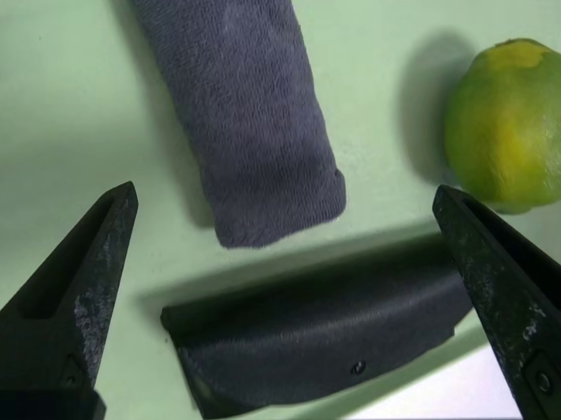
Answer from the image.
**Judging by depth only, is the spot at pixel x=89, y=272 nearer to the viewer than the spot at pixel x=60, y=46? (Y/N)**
Y

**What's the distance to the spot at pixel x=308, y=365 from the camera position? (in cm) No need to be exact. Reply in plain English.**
As far as I can tell, the spot at pixel x=308, y=365 is 20 centimetres from the camera.

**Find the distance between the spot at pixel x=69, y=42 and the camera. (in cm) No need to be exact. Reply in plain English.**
The spot at pixel x=69, y=42 sits 16 centimetres from the camera.

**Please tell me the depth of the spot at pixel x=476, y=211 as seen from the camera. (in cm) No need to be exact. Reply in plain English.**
The spot at pixel x=476, y=211 sits 11 centimetres from the camera.

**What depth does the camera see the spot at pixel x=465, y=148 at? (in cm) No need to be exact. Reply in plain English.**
The depth of the spot at pixel x=465, y=148 is 20 centimetres.

